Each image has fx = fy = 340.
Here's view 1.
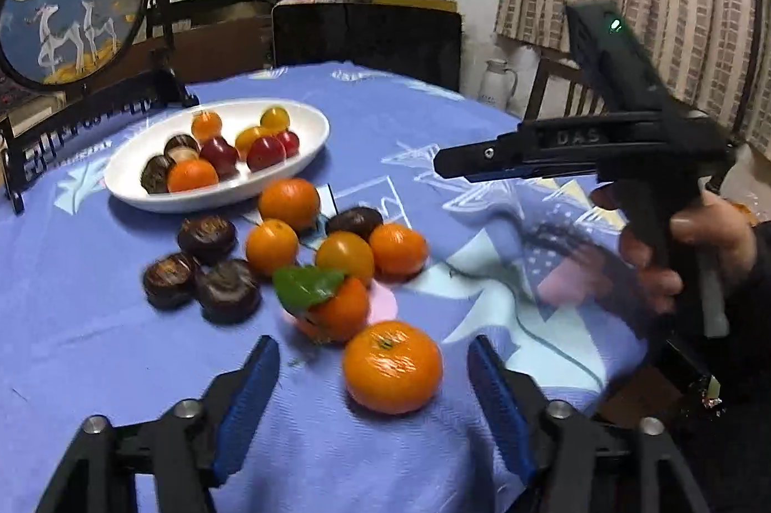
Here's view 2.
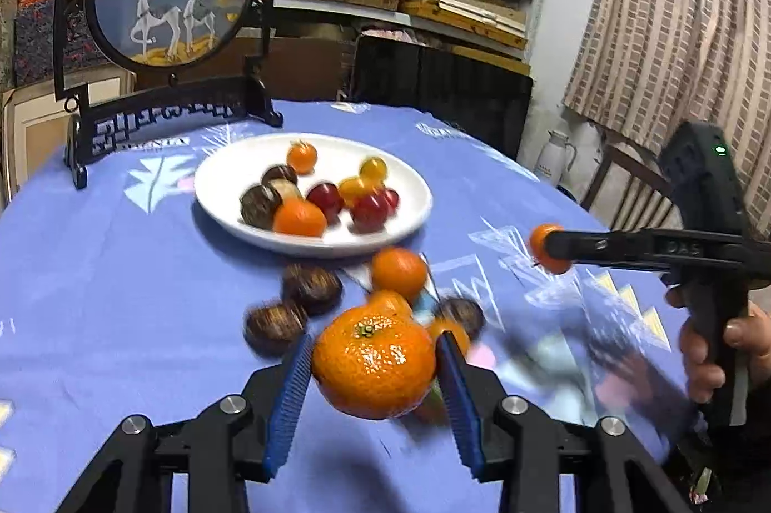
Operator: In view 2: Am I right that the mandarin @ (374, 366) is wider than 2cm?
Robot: Yes
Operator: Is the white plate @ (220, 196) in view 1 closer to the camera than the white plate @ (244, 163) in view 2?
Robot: Yes
